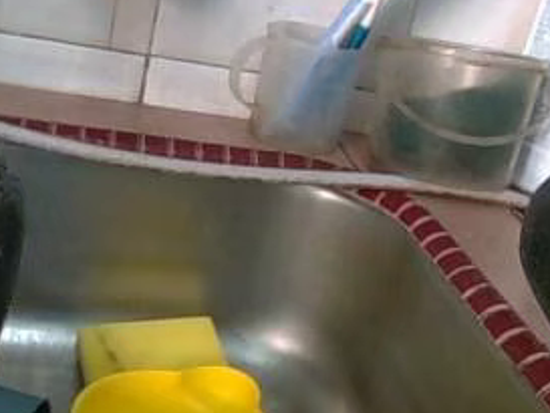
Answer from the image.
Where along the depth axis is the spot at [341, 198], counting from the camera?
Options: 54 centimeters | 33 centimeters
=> 54 centimeters
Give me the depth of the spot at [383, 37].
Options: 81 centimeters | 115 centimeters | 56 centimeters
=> 56 centimeters
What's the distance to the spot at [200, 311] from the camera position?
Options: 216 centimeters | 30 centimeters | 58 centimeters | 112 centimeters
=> 58 centimeters
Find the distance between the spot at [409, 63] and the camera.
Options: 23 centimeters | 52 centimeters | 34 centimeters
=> 52 centimeters
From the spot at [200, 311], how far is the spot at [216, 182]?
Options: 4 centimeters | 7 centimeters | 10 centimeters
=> 10 centimeters
